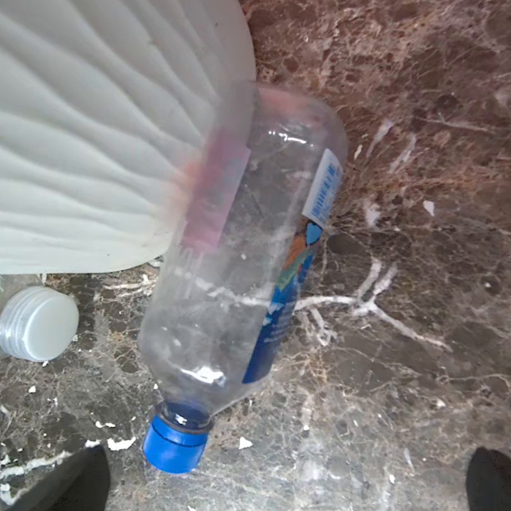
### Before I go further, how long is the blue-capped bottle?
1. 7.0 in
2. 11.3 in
1

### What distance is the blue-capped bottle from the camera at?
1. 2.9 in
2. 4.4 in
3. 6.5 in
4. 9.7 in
3

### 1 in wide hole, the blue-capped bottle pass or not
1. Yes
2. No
2

